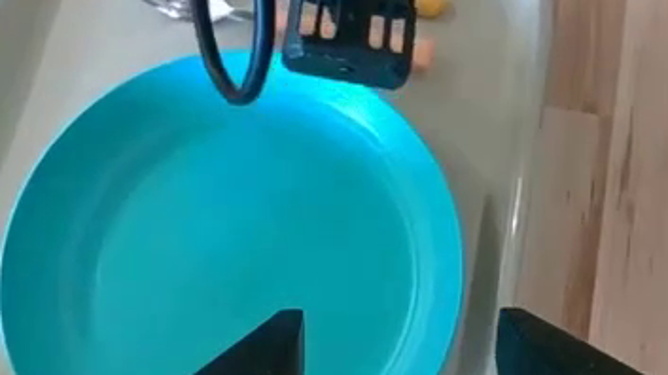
| the surface at (311, 288) or the surface at (29, 27) farther away | The surface at (29, 27) |
| depth reading for the surface at (63, 241) | 35.5 cm |
| distance from camera to the surface at (451, 273) | 32.3 cm |
| point-to-point distance the surface at (451, 273)–the surface at (402, 345) | 4.8 cm |
